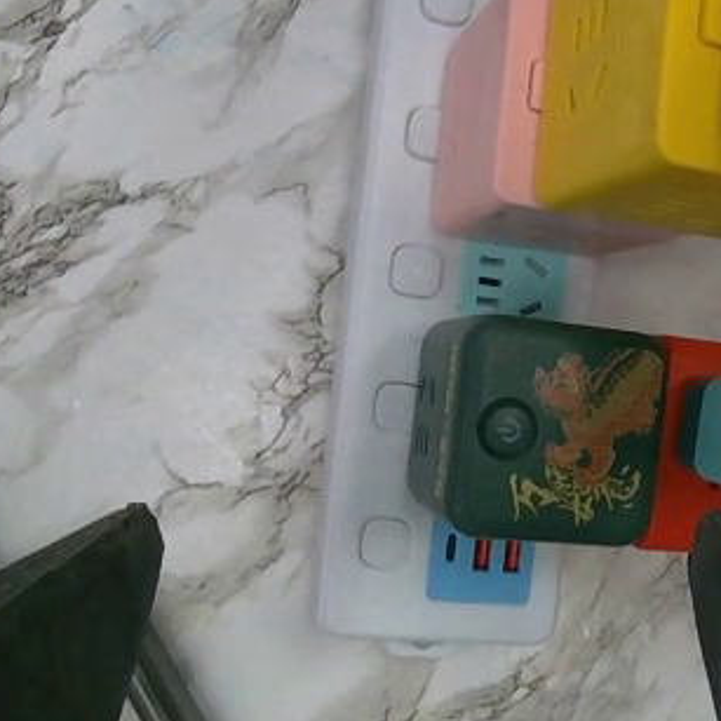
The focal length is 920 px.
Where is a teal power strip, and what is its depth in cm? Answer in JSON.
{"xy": [510, 280], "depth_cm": 29.0}
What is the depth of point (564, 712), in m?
0.33
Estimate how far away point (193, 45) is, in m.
0.31
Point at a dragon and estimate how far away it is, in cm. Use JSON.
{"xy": [609, 402], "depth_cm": 23.8}
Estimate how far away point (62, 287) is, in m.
0.31
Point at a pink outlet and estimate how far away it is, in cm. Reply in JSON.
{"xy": [494, 66], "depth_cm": 23.2}
